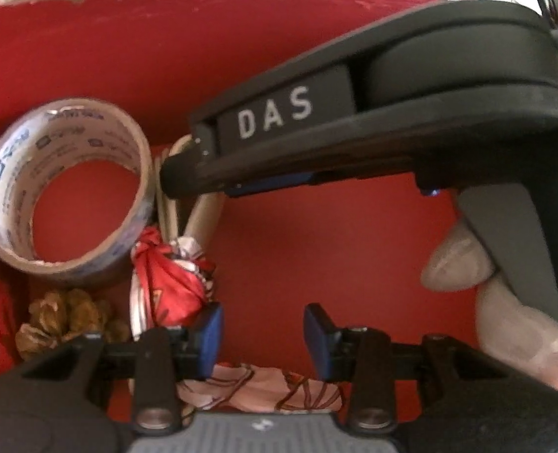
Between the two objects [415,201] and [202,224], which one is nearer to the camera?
[202,224]

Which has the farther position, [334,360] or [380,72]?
[334,360]

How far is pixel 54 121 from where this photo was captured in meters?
0.144

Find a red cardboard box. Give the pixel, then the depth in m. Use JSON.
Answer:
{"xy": [264, 31], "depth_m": 0.136}

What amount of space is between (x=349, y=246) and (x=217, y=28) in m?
0.142

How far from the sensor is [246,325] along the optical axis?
18.8 cm

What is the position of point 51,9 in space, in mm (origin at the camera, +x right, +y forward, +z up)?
(-76, 88, 73)

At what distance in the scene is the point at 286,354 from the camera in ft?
0.617

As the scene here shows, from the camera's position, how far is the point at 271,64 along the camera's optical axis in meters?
0.159

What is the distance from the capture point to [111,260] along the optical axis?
0.139m

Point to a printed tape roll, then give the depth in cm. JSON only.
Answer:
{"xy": [64, 185], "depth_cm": 18.0}

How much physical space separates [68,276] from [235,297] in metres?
0.089

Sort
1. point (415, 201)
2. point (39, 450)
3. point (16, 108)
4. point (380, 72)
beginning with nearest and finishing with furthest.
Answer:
point (39, 450), point (380, 72), point (16, 108), point (415, 201)

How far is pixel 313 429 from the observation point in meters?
0.059

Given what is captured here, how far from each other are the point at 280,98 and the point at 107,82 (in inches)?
3.97

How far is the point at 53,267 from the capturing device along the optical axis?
0.121 m

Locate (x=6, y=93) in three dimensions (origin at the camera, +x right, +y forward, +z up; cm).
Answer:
(-11.8, 11.7, 5.7)

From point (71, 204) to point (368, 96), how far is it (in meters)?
0.173

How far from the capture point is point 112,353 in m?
0.086
